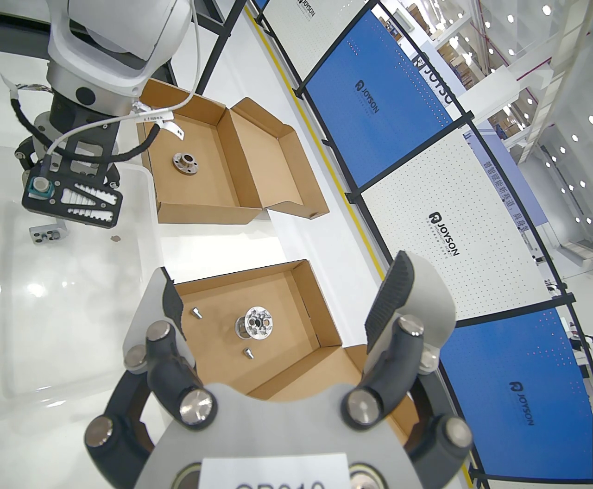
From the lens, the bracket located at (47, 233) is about 291 millimeters away.
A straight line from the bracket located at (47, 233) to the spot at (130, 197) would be 122 millimeters long.
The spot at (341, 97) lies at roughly 2165 millimeters from the camera.
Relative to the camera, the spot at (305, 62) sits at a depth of 2331 millimeters.
